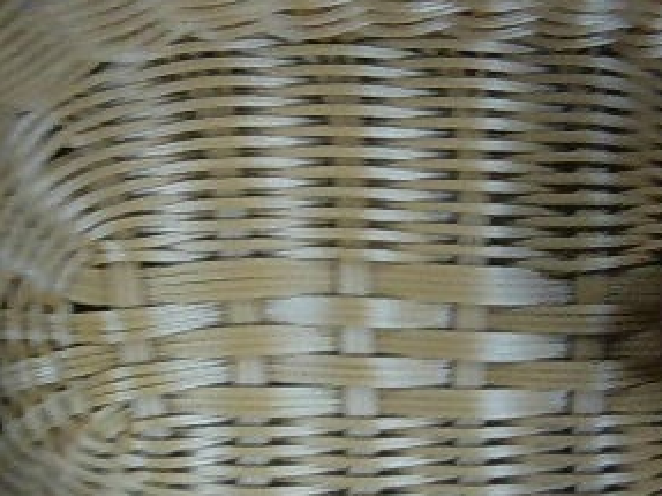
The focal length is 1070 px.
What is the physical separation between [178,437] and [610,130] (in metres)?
0.148

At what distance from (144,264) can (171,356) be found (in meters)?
0.027

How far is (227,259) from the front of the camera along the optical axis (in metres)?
0.295

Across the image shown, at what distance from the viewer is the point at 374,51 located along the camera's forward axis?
0.300 m

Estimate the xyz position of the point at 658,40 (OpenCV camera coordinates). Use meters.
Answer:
(0.090, -0.057, 0.307)

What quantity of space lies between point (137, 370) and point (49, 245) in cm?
4.2

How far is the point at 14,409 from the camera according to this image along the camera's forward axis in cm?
28.8

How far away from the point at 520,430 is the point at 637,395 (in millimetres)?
36

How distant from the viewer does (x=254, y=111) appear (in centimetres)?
29.6

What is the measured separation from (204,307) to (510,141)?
0.097 metres

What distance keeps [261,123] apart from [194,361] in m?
0.068

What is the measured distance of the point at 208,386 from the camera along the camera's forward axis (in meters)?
0.296

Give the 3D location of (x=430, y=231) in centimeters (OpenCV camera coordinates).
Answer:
(2.7, -0.4, 30.1)

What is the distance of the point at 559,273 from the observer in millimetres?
307

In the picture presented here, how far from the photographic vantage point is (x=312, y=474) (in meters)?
0.300

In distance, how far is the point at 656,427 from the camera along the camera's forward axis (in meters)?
0.313

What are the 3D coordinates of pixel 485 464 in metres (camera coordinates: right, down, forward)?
(0.044, 0.062, 0.305)

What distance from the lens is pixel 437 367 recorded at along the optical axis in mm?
303
